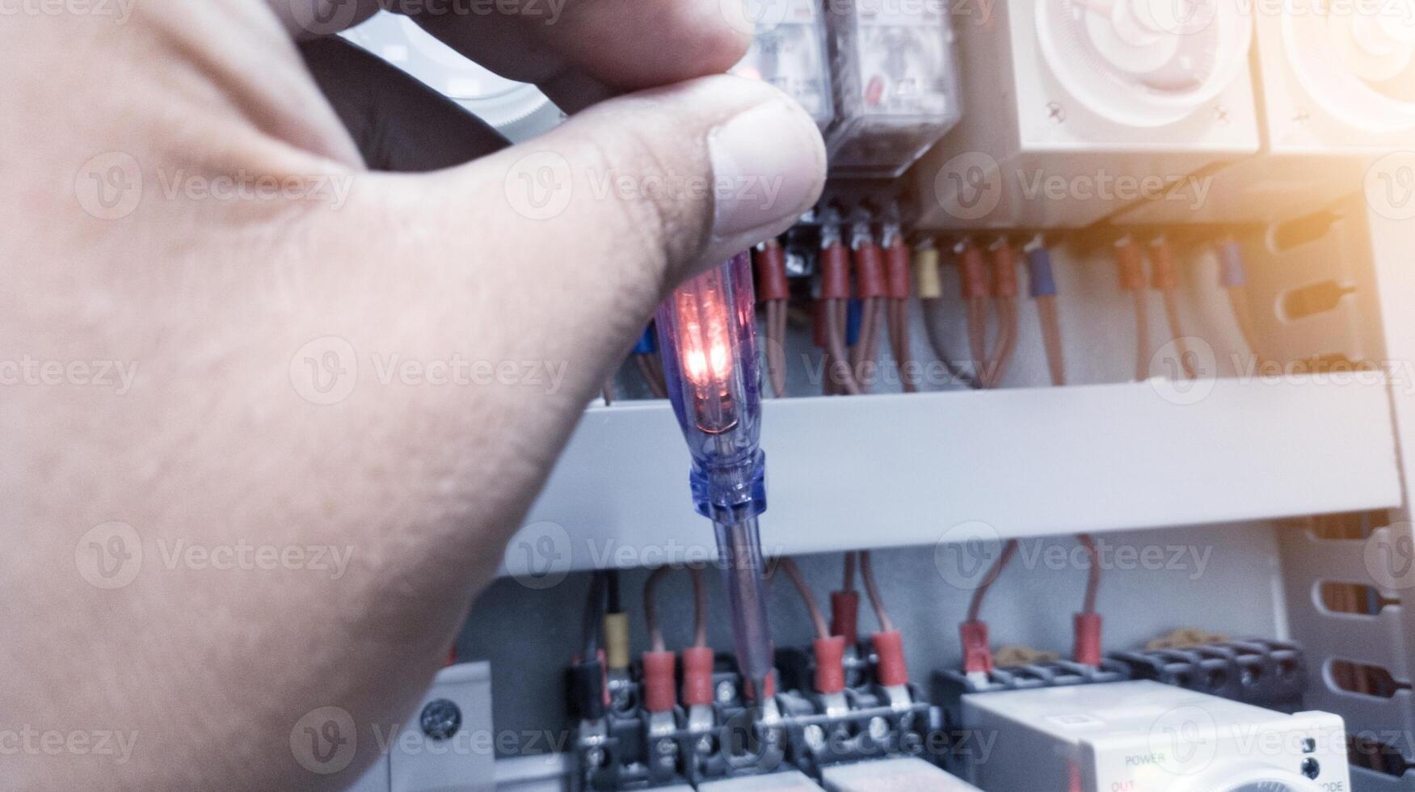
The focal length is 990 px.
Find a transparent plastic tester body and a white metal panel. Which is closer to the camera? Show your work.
Transparent plastic tester body: at (725, 436), depth ≈ 16.0 cm
White metal panel: at (977, 471), depth ≈ 23.6 cm
Compare the depths: 16.0 < 23.6
Answer: transparent plastic tester body
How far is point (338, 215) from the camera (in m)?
0.104
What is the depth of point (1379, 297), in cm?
25.6
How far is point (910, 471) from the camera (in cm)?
23.3
